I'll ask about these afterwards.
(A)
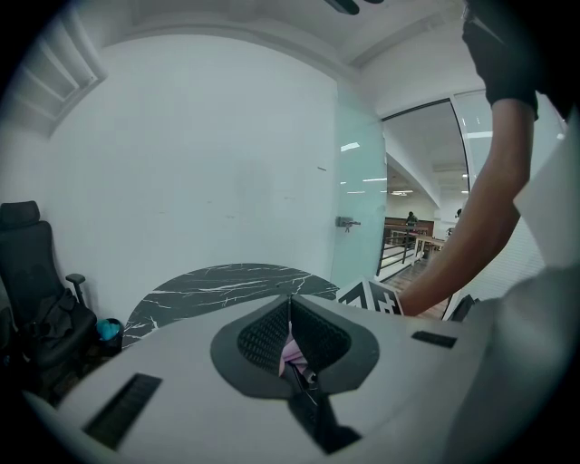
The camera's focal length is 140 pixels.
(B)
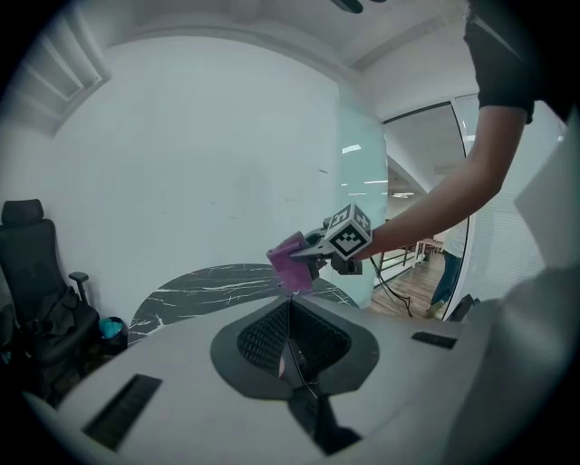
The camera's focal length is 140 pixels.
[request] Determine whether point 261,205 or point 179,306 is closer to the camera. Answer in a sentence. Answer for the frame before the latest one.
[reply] Between point 261,205 and point 179,306, the lens is nearest to point 179,306.
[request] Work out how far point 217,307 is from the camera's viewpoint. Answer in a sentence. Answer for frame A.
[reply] The depth at point 217,307 is 39.6 centimetres.
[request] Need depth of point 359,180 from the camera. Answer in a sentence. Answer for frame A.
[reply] The z-distance from the camera to point 359,180 is 114.8 centimetres.
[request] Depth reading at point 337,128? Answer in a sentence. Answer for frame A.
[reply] The distance from the camera to point 337,128 is 98.4 centimetres.
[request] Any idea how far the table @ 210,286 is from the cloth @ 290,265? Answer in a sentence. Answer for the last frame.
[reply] The vector from the table @ 210,286 to the cloth @ 290,265 has a length of 40.9 centimetres.
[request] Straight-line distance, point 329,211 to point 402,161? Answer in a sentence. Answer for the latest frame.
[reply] The real-world distance between point 329,211 and point 402,161 is approximately 216.3 centimetres.
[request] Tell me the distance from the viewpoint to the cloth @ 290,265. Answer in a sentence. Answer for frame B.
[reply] Measured from the camera, the cloth @ 290,265 is 34.8 centimetres away.
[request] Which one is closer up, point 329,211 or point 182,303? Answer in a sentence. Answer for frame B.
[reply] Between point 329,211 and point 182,303, the one more in the foreground is point 182,303.
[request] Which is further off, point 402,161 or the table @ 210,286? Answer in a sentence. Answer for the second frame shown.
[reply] Between point 402,161 and the table @ 210,286, the greater distance from the camera belongs to point 402,161.
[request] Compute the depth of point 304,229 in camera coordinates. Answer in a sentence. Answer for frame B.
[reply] The depth at point 304,229 is 98.8 centimetres.
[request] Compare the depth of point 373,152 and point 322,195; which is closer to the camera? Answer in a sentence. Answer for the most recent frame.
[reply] Of point 373,152 and point 322,195, nearest the camera position is point 322,195.
